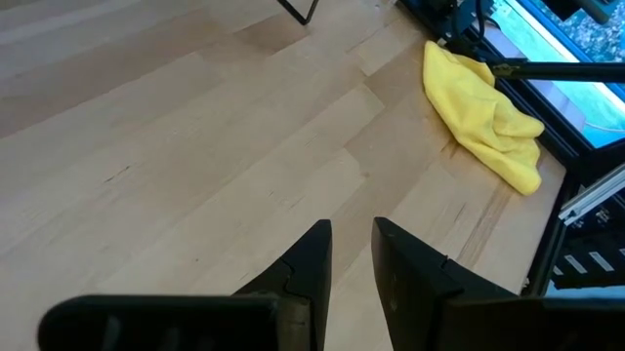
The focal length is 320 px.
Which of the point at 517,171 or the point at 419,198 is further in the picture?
the point at 517,171

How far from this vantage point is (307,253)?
0.257 feet

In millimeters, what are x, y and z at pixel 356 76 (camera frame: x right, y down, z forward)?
(57, -141, 437)

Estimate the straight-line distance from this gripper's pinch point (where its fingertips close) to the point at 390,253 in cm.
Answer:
3.2

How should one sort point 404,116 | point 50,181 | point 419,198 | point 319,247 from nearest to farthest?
point 319,247, point 50,181, point 419,198, point 404,116

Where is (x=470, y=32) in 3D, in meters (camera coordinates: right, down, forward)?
(0.271, -0.255, 0.548)

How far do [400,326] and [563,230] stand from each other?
0.53 meters

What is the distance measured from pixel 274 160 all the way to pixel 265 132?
3.5 cm

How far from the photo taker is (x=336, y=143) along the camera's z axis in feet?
1.24

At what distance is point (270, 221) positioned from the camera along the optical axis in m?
0.31

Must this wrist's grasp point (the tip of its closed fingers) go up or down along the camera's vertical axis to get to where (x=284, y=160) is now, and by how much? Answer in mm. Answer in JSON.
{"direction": "up", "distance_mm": 39}

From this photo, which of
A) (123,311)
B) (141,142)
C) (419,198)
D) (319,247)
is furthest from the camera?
(419,198)

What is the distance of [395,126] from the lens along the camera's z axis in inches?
16.81

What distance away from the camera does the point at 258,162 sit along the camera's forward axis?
0.33 metres

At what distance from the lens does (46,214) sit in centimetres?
24.5

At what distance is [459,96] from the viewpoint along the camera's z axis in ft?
1.51

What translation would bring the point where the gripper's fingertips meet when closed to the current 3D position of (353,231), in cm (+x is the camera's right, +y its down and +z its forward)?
(3.0, 3.8, 23.1)

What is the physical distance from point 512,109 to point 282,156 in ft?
1.29

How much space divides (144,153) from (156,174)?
2.3 centimetres

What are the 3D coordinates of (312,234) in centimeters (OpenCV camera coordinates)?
(-0.1, 1.6, 9.2)

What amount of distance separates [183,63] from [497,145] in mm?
437

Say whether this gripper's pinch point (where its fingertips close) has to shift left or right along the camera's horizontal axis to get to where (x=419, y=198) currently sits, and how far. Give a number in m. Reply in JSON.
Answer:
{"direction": "right", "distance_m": 0.119}

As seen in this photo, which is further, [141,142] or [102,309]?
[141,142]

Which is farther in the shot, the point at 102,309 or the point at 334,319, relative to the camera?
the point at 334,319

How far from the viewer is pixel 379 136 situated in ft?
1.34

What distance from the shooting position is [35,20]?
0.30 m

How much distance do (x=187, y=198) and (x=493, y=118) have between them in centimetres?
44.1
